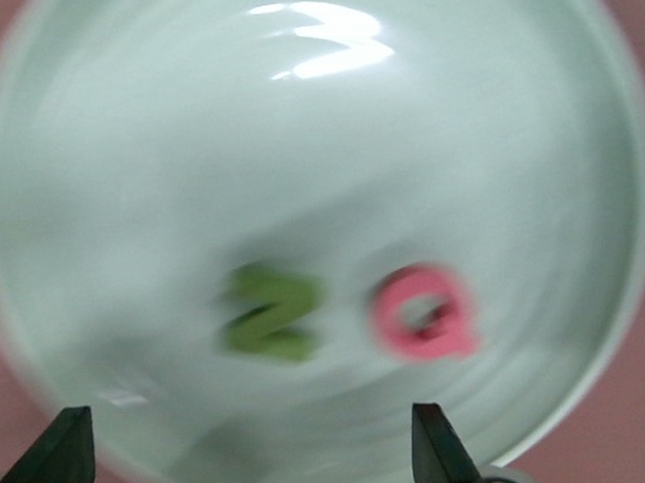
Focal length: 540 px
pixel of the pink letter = 425,313
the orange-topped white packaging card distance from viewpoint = orange-topped white packaging card not found
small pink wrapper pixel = no small pink wrapper visible
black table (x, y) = no black table visible
